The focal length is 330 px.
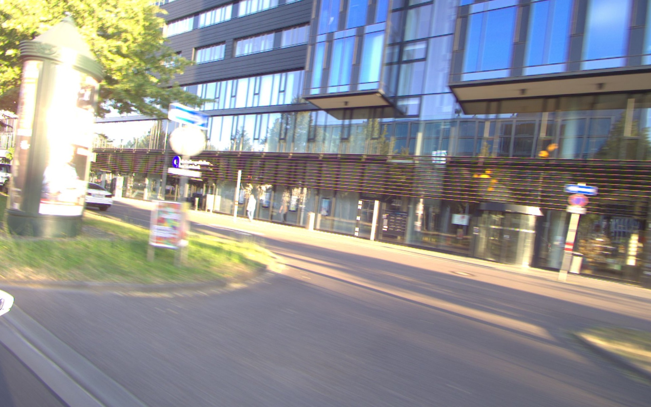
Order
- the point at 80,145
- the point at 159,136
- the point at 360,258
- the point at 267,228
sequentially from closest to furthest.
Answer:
the point at 80,145 → the point at 360,258 → the point at 267,228 → the point at 159,136

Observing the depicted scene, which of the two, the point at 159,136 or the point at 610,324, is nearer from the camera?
the point at 610,324

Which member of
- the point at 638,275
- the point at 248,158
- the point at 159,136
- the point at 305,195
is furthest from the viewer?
the point at 159,136

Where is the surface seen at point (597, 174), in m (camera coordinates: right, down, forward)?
(11.72, -1.59, 14.51)

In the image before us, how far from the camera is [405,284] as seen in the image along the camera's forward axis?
8.49 metres

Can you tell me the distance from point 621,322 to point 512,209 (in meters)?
8.88

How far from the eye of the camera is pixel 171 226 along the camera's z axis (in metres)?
6.41

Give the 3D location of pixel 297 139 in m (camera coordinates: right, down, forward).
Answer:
(-2.10, -5.08, 24.13)

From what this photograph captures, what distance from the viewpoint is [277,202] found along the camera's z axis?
25033 mm

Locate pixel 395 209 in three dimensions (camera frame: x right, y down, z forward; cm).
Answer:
(448, -18, 2181)

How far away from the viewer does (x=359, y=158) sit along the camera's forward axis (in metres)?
20.6

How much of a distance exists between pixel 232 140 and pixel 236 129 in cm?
97

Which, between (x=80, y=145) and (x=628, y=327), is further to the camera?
(x=80, y=145)

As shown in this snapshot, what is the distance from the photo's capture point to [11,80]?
11.3m

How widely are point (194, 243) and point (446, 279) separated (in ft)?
24.4

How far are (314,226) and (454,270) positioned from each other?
39.1 ft

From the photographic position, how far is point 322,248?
14.0m

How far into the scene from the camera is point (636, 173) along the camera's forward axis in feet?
46.3

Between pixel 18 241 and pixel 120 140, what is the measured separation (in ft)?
116

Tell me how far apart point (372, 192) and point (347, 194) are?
2056 mm

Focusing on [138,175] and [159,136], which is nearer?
[159,136]

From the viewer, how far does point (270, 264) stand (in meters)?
8.32

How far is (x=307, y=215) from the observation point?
2354 centimetres
